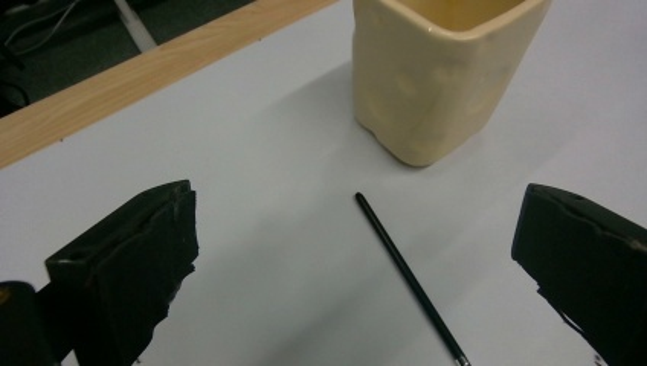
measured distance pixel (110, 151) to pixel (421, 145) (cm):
24.4
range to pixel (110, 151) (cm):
27.0
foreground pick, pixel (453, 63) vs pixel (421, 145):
pixel (453, 63)
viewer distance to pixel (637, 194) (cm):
22.1
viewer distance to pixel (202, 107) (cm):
28.9
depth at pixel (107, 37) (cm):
145.5
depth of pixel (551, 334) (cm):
18.1
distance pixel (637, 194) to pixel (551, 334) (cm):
12.0
